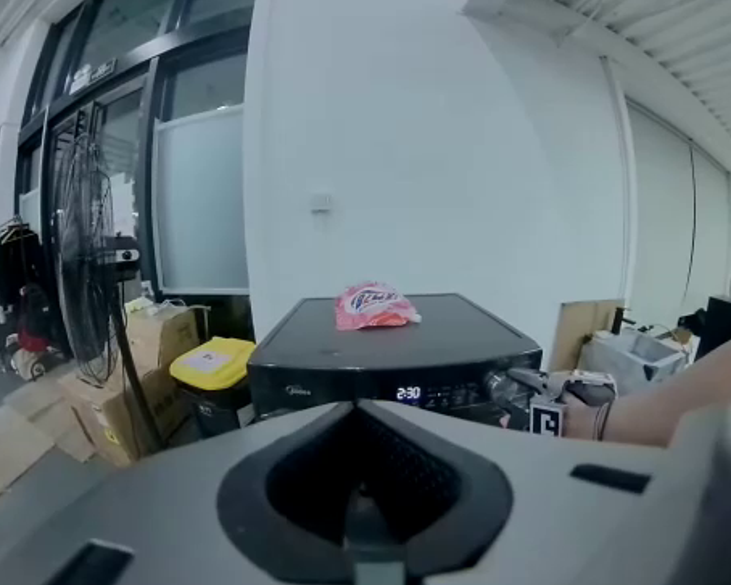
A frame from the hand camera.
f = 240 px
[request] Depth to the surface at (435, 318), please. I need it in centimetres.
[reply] 65.2 cm
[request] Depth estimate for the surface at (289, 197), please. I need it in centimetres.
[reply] 103.6 cm
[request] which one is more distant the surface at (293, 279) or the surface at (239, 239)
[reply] the surface at (239, 239)
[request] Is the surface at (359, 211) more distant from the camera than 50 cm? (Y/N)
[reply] Y
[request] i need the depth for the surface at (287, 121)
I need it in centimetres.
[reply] 94.5 cm
